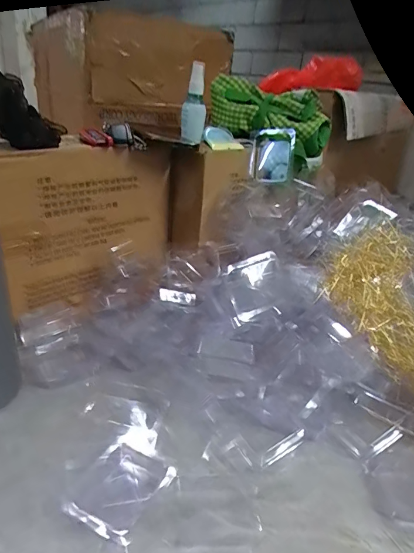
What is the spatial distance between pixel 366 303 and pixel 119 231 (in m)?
0.383

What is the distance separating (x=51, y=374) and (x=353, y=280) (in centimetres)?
41.7

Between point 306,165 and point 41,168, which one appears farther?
point 306,165

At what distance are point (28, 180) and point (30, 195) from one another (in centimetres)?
2.2

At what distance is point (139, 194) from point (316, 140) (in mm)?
313

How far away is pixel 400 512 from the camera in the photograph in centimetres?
38.6

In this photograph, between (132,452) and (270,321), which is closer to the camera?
(132,452)

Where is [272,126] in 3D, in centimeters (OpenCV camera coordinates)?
(11.5, -26.1, 67.9)

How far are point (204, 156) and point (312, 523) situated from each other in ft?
1.599

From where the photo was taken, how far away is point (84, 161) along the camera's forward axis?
539mm

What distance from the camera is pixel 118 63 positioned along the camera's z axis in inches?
28.00

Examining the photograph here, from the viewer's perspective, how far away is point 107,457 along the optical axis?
40.0 cm

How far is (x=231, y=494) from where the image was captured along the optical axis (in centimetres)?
39.9

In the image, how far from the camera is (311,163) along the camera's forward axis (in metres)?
0.680

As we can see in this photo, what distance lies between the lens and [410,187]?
0.941 metres

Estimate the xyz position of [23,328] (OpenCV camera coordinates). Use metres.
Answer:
(-0.259, 0.073, 0.549)

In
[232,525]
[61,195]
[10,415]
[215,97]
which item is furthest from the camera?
[215,97]

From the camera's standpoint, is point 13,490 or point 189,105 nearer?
point 13,490

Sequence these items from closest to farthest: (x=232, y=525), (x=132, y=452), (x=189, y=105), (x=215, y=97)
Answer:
(x=232, y=525), (x=132, y=452), (x=189, y=105), (x=215, y=97)

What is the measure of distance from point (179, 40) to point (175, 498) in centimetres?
80.2

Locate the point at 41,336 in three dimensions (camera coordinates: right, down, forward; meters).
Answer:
(-0.225, 0.081, 0.530)

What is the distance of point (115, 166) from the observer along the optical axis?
0.567m

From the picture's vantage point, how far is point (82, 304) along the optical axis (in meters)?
0.605
